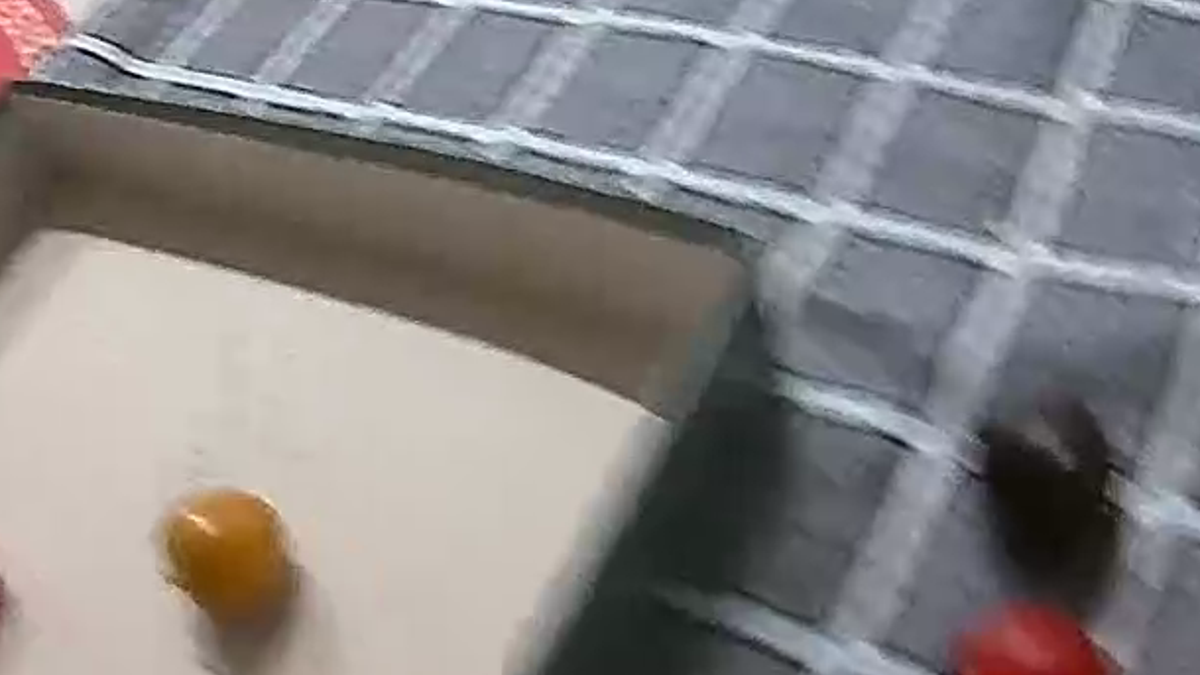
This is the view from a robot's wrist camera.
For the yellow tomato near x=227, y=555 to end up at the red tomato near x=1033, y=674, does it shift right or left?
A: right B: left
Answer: A
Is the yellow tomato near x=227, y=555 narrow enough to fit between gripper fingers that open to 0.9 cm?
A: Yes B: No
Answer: B
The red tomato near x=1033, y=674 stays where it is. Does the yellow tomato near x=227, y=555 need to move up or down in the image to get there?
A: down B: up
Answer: A
